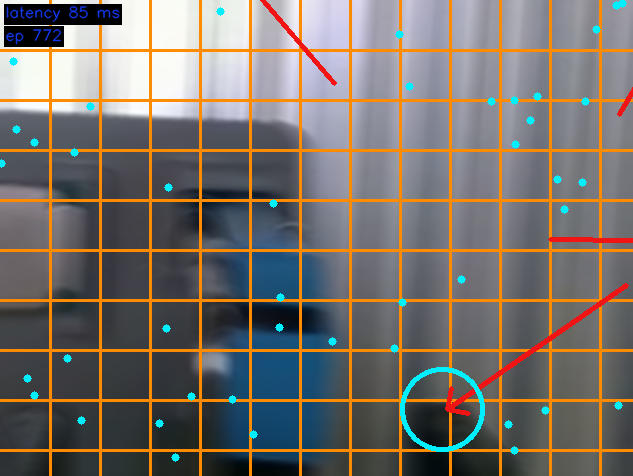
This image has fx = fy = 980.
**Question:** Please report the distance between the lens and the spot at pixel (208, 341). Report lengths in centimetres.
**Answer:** Roughly 20.0 cm.

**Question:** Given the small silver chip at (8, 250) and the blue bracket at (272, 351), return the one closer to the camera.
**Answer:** The blue bracket.

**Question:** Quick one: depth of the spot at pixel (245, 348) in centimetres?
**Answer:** Roughly 19.4 cm.

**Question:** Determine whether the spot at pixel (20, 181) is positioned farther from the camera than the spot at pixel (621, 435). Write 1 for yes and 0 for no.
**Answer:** 0

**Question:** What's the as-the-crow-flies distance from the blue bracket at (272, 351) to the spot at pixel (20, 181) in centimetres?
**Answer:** Roughly 15.9 cm.

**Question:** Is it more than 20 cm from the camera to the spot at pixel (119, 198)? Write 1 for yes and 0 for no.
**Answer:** 1

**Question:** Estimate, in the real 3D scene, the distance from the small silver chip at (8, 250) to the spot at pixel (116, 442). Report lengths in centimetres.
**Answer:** Roughly 8.2 cm.

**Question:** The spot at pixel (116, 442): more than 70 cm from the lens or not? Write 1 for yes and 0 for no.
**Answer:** 0

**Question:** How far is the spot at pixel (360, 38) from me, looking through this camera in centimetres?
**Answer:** Roughly 34.5 cm.

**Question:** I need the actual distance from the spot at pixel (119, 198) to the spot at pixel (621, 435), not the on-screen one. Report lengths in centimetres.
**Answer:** Roughly 20.5 cm.

